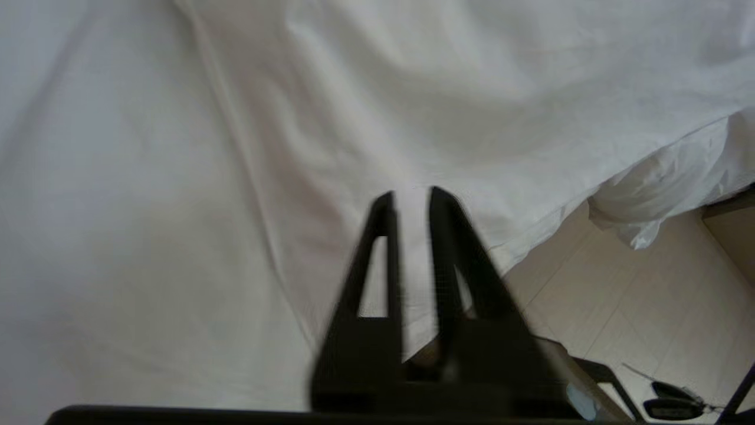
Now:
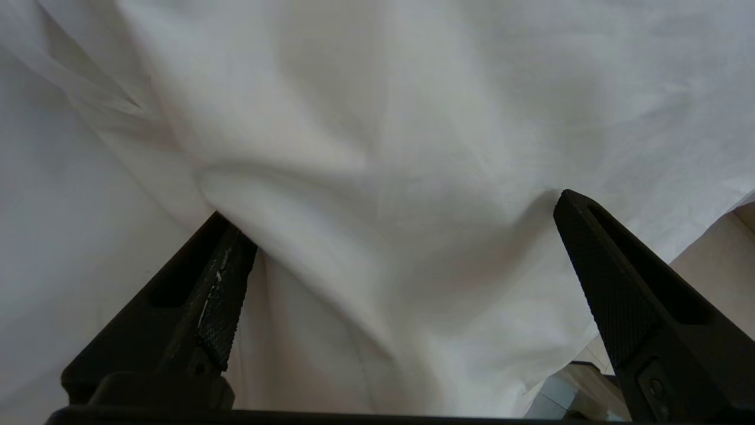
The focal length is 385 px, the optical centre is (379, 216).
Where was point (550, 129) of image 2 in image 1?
[513, 55]
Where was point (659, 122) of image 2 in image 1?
[589, 67]
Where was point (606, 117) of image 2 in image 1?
[550, 53]
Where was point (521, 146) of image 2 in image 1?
[493, 62]
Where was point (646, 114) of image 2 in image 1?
[579, 58]
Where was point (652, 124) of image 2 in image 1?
[583, 67]
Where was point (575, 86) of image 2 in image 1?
[531, 29]
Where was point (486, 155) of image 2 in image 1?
[470, 63]
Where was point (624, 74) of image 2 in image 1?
[564, 27]
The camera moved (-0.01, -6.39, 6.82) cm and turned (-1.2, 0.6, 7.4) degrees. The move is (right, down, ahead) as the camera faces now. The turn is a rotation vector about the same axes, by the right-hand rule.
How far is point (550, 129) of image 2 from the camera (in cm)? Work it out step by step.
In image 1: (513, 55)
Lens distortion: small
Without the rotation = (513, 55) rotated by (1.2, -0.6, -7.4) degrees = (487, 30)
Shift in y = 30 - 129 = -99 px
Pixels from centre = 30 - 216 = -186 px
Depth = (focal length · move down - pixels from centre · move ahead) / shift = (385 · (-6.39) - (-186) · 6.82) / (-99) = (-2460.15 - (-1268.52)) / (-99) = -1191.63 / (-99) = 12.0 cm
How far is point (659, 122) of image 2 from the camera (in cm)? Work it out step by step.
In image 1: (589, 67)
Lens distortion: small
Without the rotation = (589, 67) rotated by (1.2, -0.6, -7.4) degrees = (564, 33)
Shift in x = 564 - 659 = -95 px
Pixels from centre = 564 - 379 = 185 px
Depth = (focal length · move right - pixels from centre · move ahead) / shift = (385 · (-0.01) - 185 · 6.82) / (-95) = (-3.85 - 1261.7) / (-95) = -1265.55 / (-95) = 13.3 cm
